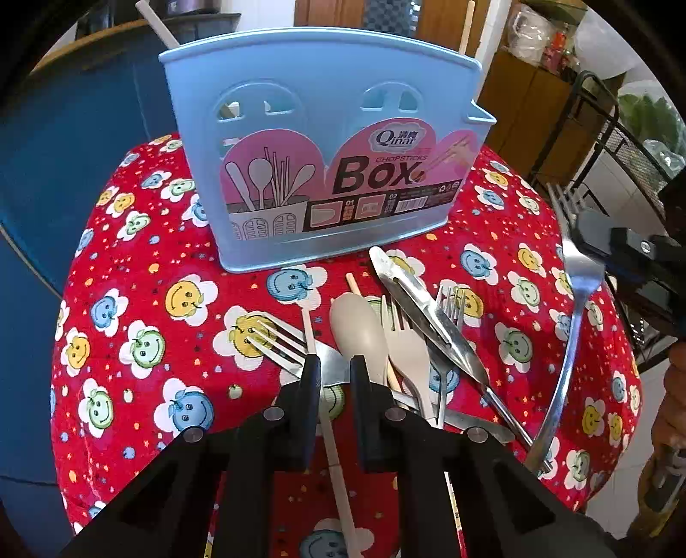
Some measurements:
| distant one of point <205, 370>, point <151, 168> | Point <151, 168>. |
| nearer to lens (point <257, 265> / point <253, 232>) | Point <253, 232>. |
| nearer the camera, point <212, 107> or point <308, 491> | Point <212, 107>. |
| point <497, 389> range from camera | 5.6 in. |
